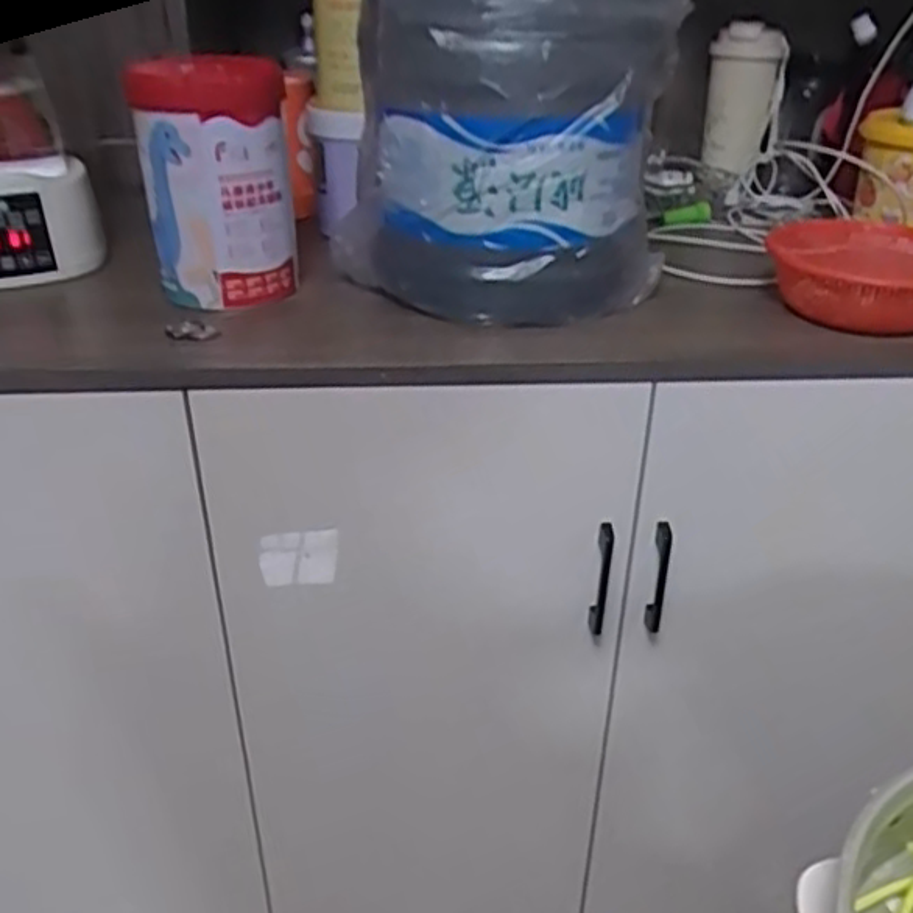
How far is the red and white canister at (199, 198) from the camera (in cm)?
73.9
